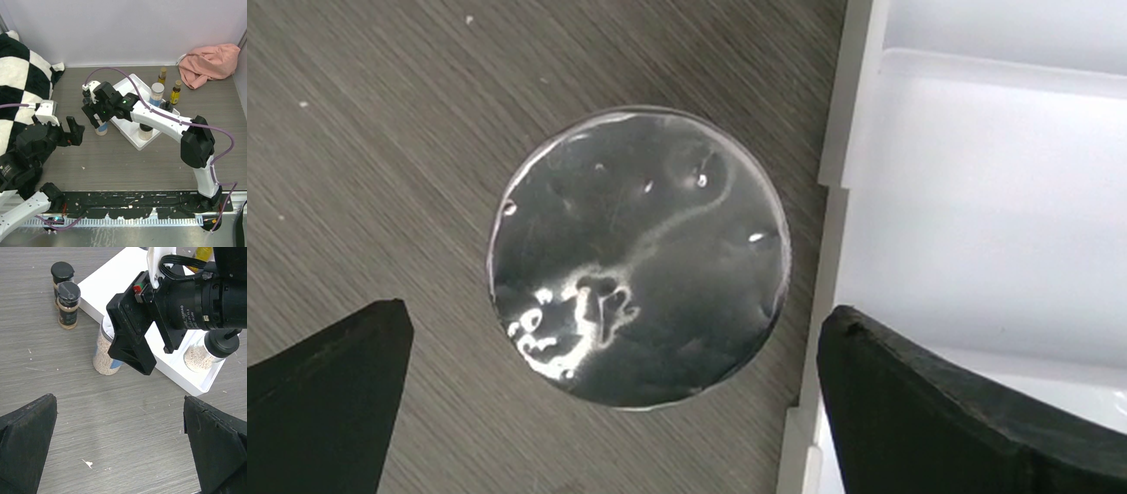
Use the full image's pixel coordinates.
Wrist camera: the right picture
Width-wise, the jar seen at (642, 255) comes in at 5.6 cm.
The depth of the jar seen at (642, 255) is 13.8 cm.
